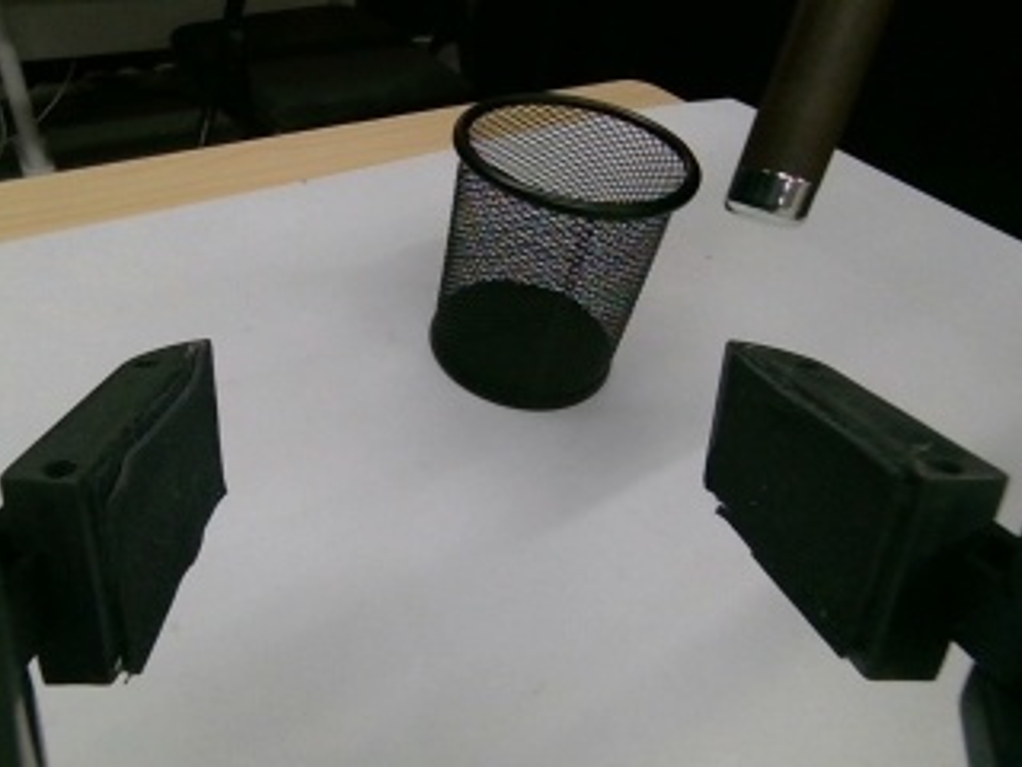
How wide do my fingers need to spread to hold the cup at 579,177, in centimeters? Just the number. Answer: 7.5
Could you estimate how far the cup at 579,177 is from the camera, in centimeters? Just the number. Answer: 30.0
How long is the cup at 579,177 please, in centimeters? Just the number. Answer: 12.6
